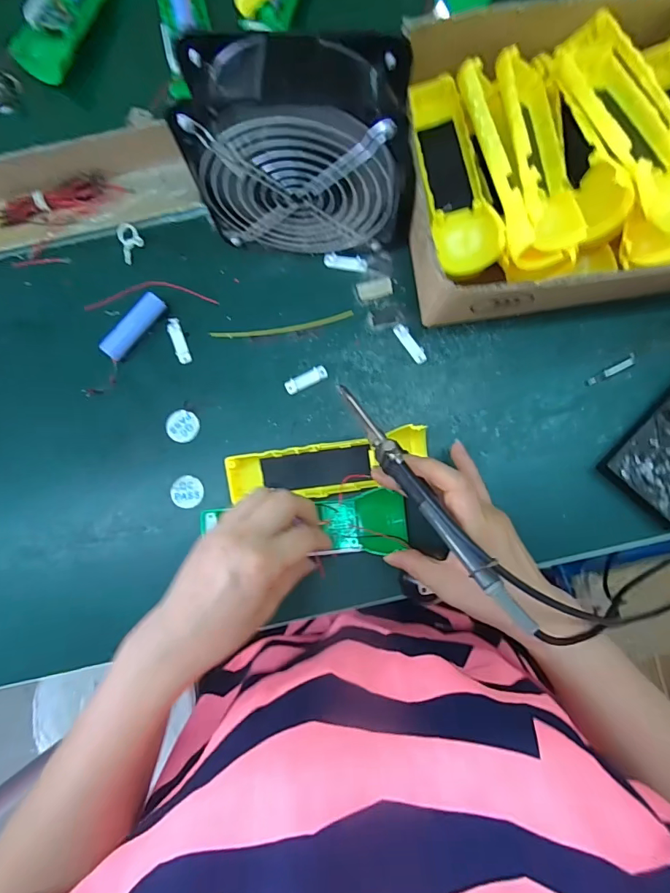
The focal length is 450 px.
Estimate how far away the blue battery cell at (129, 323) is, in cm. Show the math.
Opposite edges: (159, 297), (106, 356)
Real size ≈ 6.9 cm
Size in pixels = √((159 - 106)² + (356 - 297)²) = 79 px
Depth = focal length · real size / size in pixels = 450 · 6.9 / 79 = 39.3 cm
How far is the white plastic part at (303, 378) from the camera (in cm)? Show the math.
Opposite edges: (285, 390), (326, 370)
Real size ≈ 4.0 cm
Size in pixels = √((326 - 285)² + (390 - 370)²) = 46 px
Depth = focal length · real size / size in pixels = 450 · 4.0 / 46 = 39.1 cm
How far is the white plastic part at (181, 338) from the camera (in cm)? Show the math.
Opposite edges: (170, 318), (186, 364)
Real size ≈ 4.4 cm
Size in pixels = √((186 - 170)² + (364 - 318)²) = 49 px
Depth = focal length · real size / size in pixels = 450 · 4.4 / 49 = 40.4 cm
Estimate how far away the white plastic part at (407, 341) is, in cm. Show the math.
Opposite edges: (396, 324), (424, 363)
Real size ≈ 4.1 cm
Size in pixels = √((424 - 396)² + (363 - 324)²) = 48 px
Depth = focal length · real size / size in pixels = 450 · 4.1 / 48 = 38.4 cm
